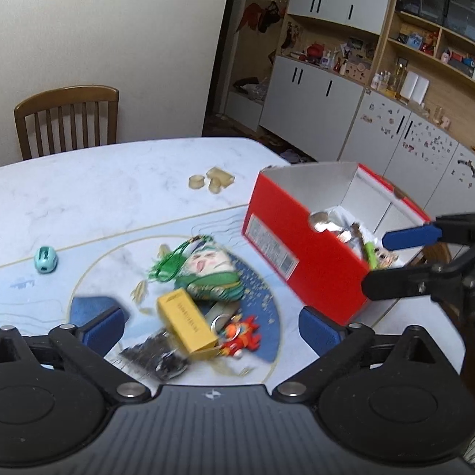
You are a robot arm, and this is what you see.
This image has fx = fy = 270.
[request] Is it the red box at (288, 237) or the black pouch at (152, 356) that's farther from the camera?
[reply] the red box
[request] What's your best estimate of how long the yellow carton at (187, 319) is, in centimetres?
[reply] about 8.2 cm
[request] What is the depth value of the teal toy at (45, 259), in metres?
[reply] about 0.296 m
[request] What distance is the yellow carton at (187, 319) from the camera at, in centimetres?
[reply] about 26.3 cm
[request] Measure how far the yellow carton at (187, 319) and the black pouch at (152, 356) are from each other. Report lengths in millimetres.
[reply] about 51 mm
